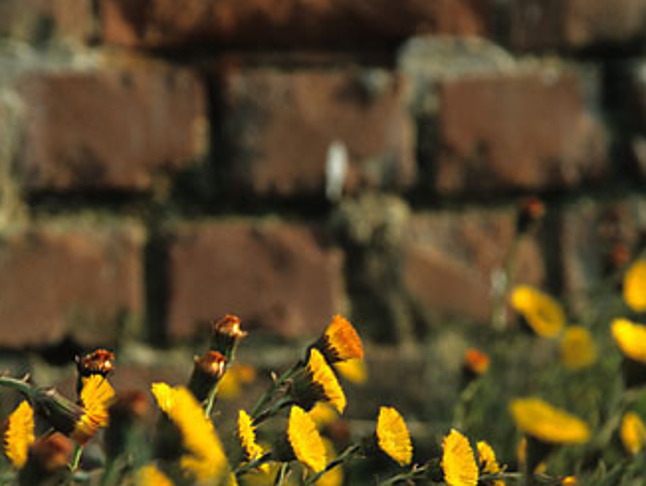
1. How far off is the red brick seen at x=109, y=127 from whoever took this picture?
about 112.4 cm
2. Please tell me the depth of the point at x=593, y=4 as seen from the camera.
about 116.9 cm
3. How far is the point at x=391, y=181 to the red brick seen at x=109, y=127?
about 16.8 cm
